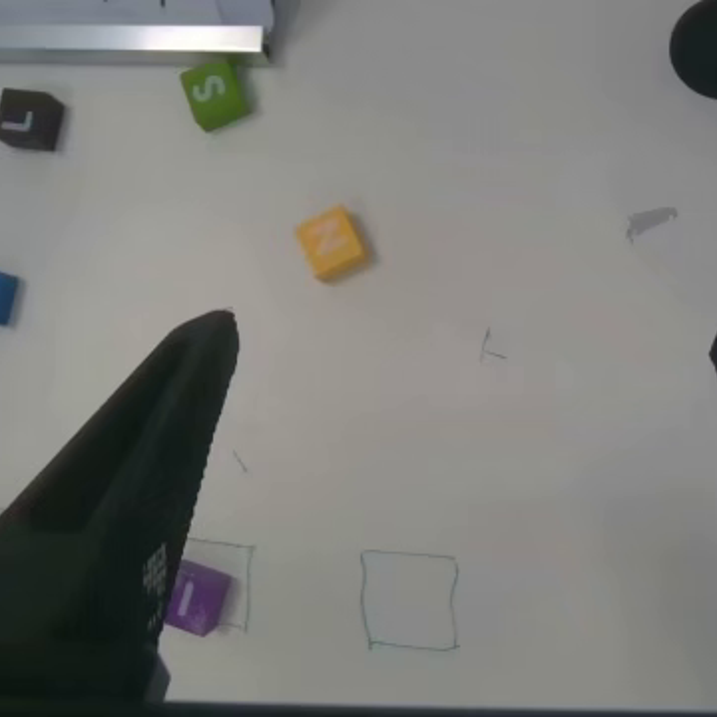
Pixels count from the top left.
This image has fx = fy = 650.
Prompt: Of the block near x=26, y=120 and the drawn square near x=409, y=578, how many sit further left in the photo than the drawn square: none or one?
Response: one

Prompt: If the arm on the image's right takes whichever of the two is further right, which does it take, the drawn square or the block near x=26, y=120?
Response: the drawn square

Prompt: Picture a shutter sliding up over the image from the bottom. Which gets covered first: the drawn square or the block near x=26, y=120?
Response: the drawn square

